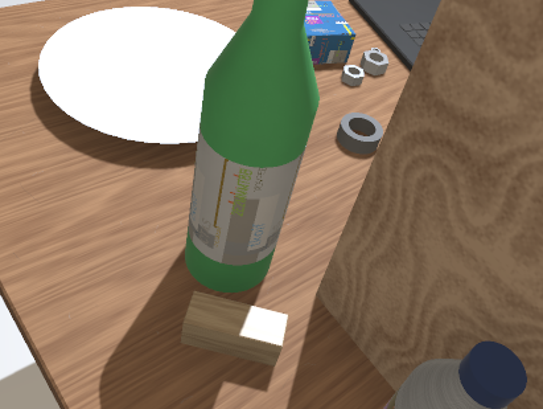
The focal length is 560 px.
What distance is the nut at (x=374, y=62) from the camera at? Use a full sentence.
The range from the camera to the nut at (x=374, y=62) is 0.726 metres.
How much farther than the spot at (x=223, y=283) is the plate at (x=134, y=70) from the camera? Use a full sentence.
The difference in camera distance, the plate at (x=134, y=70) minus the spot at (x=223, y=283), is 0.177 metres.
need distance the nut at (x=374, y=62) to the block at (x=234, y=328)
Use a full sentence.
The segment joining the nut at (x=374, y=62) and the block at (x=234, y=328) has a length of 0.443 metres.
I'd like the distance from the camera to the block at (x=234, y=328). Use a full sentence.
In camera coordinates, the block at (x=234, y=328) has a depth of 0.421 metres.
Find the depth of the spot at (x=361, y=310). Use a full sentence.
The spot at (x=361, y=310) is at a depth of 0.444 metres.
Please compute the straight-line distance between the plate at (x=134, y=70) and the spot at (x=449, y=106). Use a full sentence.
The plate at (x=134, y=70) and the spot at (x=449, y=106) are 0.437 metres apart.
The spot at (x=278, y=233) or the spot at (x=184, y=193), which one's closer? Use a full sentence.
When the spot at (x=184, y=193) and the spot at (x=278, y=233) are compared by distance to the camera, the closer is the spot at (x=278, y=233).
